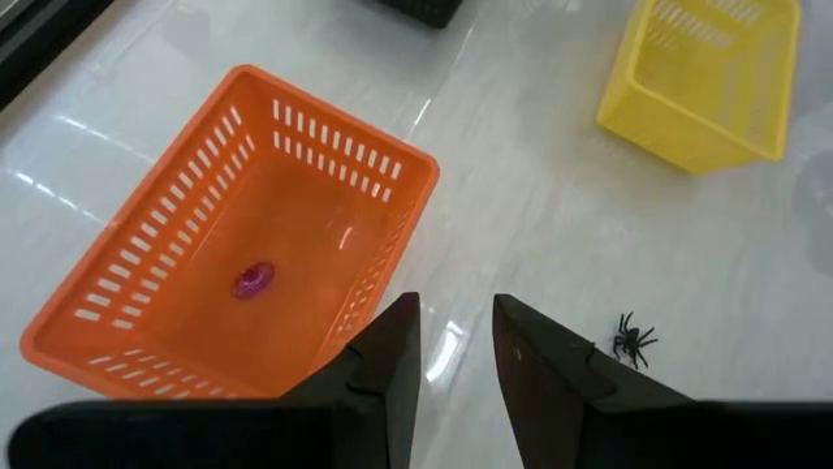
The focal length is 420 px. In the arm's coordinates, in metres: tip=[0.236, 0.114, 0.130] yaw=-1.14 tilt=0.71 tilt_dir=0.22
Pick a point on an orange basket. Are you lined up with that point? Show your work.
Orange basket: pixel (117, 306)
Spot straight below the gripper: (396, 352)
Error right in the picture ~ -0.126 m
Error up in the picture ~ 0.014 m
Picture right, in the arm's axes = (cos(yaw), sin(yaw)) = (cos(-1.14), sin(-1.14)) = (0.418, -0.909)
Picture up, in the arm's axes = (-sin(yaw), cos(yaw)) = (0.909, 0.418)
Move = error right * picture right + error up * picture up = -0.126 * (0.418, -0.909) + 0.014 * (0.909, 0.418) = (-0.040, 0.120) m
Goal = tip + move = (0.236, 0.114) + (-0.040, 0.120) = (0.196, 0.234) m
Distance to move = sqrt((-0.040)**2 + 0.120**2) = 0.126 m
Lined up (within 0.02 m)? 0.126 >= 0.02, so no
